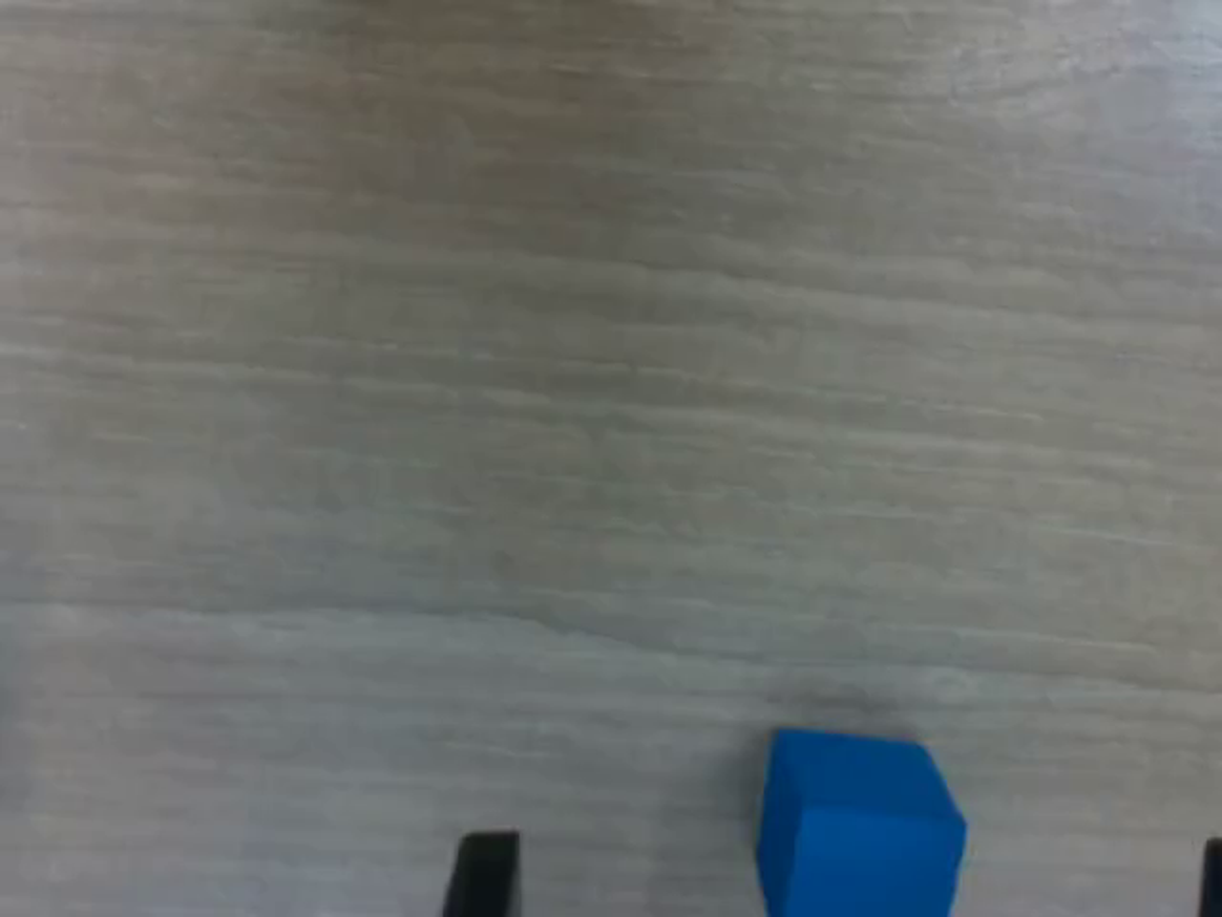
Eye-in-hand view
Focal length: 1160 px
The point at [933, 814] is 0.9 inches above the table.
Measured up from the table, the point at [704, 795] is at 0.0 inches.
